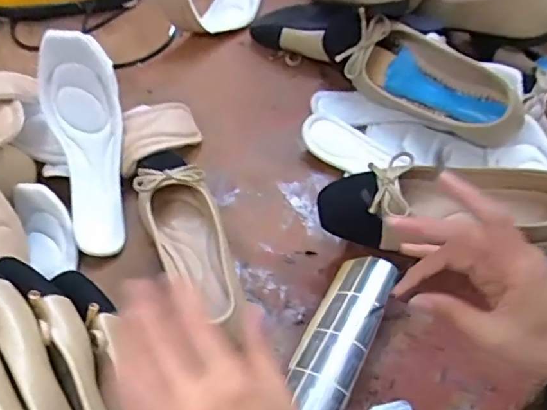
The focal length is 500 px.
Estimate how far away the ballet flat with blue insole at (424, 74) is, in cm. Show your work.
Edges: (356, 46), (522, 126)
Actual span: about 20.6 cm
Apparent span = sqrt((522 - 356)^2 + (126 - 46)^2) = 184 px
Depth = focal length * actual span / apparent span = 500 * 20.6 / 184 = 56.0 cm
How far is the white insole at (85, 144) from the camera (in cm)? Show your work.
Edges: (68, 30), (101, 257)
Actual span: about 24.4 cm
Apparent span = sqrt((101 - 68)^2 + (257 - 30)^2) = 229 px
Depth = focal length * actual span / apparent span = 500 * 24.4 / 229 = 53.3 cm
